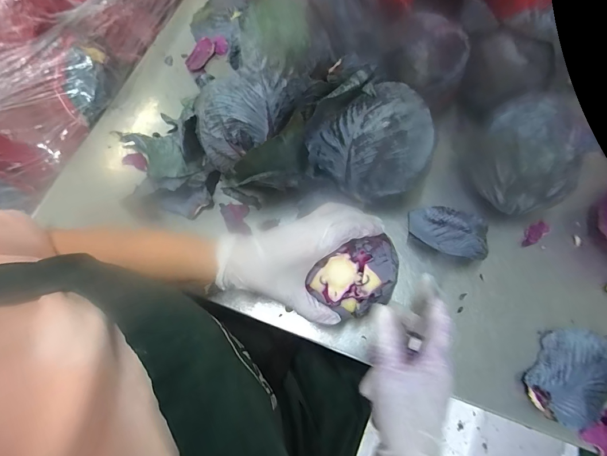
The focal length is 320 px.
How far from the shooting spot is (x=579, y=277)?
16.44 inches

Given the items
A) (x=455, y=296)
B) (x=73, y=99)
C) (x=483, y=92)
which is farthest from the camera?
(x=73, y=99)

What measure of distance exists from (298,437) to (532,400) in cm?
26.7

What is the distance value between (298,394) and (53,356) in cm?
30.0

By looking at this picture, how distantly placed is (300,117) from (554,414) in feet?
1.428

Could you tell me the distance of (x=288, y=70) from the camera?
0.358m

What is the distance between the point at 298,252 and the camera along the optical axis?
0.301 metres

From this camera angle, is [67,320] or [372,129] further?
[372,129]

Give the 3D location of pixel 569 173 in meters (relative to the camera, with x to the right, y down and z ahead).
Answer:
(0.296, -0.061, 0.358)

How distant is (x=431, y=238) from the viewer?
0.441 metres

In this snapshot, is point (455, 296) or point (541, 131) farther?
point (455, 296)

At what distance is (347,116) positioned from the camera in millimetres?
384

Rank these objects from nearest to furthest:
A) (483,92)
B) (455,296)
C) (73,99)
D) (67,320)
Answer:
1. (67,320)
2. (455,296)
3. (483,92)
4. (73,99)

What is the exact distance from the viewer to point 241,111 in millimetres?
363

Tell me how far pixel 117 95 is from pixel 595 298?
30.79 inches

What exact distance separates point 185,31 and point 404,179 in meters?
0.517

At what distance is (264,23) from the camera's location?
0.365m

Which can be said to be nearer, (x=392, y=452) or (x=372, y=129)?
(x=392, y=452)

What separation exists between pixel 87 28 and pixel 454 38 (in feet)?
1.920

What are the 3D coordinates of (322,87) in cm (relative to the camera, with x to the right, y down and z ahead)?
(2.4, -17.4, 39.7)

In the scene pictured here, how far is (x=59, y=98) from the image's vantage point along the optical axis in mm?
532

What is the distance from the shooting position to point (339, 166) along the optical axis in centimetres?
40.8

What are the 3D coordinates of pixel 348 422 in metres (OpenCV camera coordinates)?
(0.063, 0.272, 0.452)
